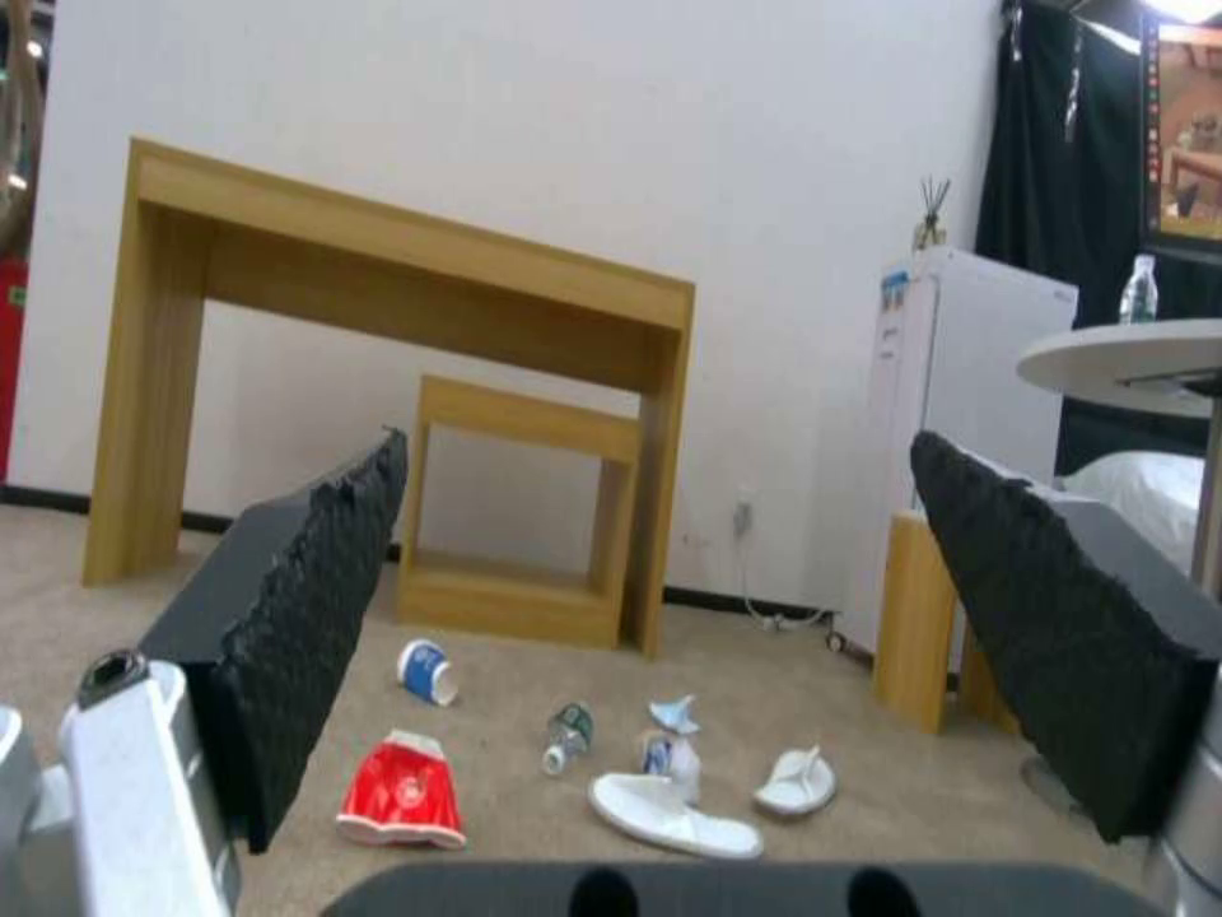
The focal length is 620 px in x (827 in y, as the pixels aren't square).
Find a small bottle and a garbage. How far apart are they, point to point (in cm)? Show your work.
Small bottle: pixel (570, 730), depth ≈ 111.5 cm
Garbage: pixel (401, 800), depth ≈ 82.7 cm
Gap in the image plane ≈ 21.1 cm
Depth gap = 111.5 − 82.7 = 28.8 cm
Total distance = √(gap in the image plane² + depth gap²) = √(21.1² + 28.8²) = 35.7 cm
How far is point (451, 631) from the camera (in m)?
1.612
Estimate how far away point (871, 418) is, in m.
2.150
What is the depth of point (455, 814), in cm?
83.7
